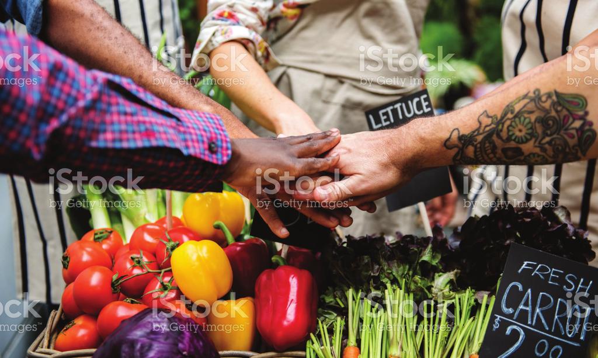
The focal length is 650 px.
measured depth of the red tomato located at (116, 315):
751mm
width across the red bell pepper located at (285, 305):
72mm
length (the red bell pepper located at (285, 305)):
109mm
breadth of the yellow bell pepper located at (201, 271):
77mm
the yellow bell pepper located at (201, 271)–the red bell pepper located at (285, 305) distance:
106mm
